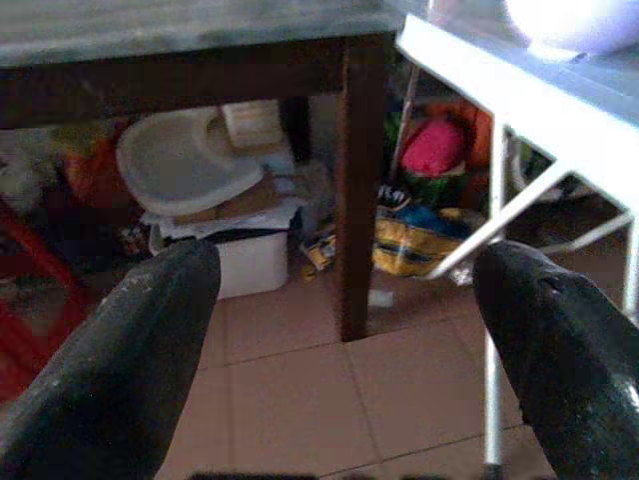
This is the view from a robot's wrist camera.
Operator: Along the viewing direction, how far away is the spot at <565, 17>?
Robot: 12.6 inches
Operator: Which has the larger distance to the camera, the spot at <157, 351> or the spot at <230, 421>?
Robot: the spot at <230, 421>
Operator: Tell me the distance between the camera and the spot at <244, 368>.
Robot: 35.9 inches
